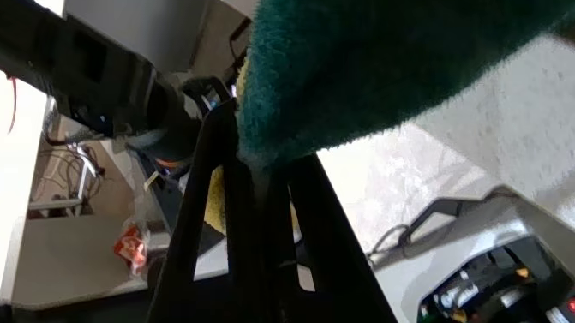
The distance between the lens and the surface at (548, 99) is 382 mm.
As for the surface at (546, 147) and the surface at (2, 138), the farther away is the surface at (2, 138).
In camera coordinates, the surface at (183, 47) has a depth of 2017 mm.
A string stretched from the surface at (546, 147) to the surface at (400, 262) would measure 846 mm.
The camera is separated from the surface at (496, 232) by 1070 mm.
The camera sees the surface at (400, 262) at a depth of 1200 mm.
